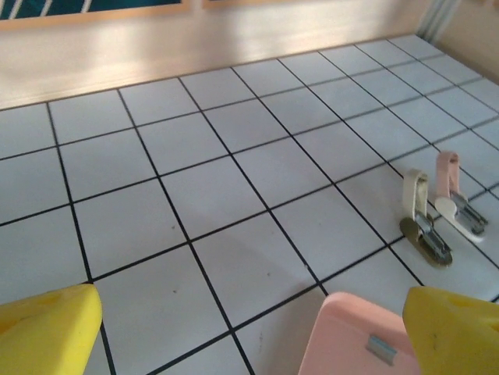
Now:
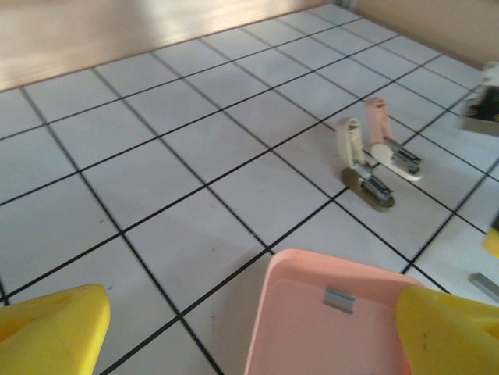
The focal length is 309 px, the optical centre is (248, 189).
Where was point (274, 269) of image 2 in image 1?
[325, 308]
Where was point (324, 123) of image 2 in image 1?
[390, 164]
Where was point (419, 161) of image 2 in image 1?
[485, 222]
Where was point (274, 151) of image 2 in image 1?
[336, 185]
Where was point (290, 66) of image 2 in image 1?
[363, 98]
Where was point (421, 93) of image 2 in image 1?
[498, 146]
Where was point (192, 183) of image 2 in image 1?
[256, 205]
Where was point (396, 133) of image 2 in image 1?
[464, 188]
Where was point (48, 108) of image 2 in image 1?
[138, 112]
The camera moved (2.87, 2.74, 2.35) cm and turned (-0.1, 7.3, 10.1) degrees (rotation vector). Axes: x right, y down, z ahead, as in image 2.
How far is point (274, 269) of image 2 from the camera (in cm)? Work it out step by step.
Match in image 1: (325, 308)
Lens distortion: small
Without the rotation = (325, 308) rotated by (0.1, -7.3, -10.1) degrees = (303, 293)
Shift in x = 303 - 274 = 29 px
Pixels from centre = 303 - 248 = 55 px
Depth = (focal length * move right - pixels from centre * move ahead) / shift = (309 * 2.87 - 55 * 2.35) / 29 = (886.83 - 129.25) / 29 = 757.58 / 29 = 26.1 cm
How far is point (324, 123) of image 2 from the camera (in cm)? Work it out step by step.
Match in image 1: (390, 164)
Lens distortion: small
Without the rotation = (390, 164) rotated by (0.1, -7.3, -10.1) degrees = (339, 145)
Shift in y = 145 - 123 = 22 px
Pixels from centre = 145 - 189 = -44 px
Depth = (focal length * move down - pixels from centre * move ahead) / shift = (309 * 2.74 - (-44) * 2.35) / 22 = (846.66 - (-103.4)) / 22 = 950.06 / 22 = 43.2 cm
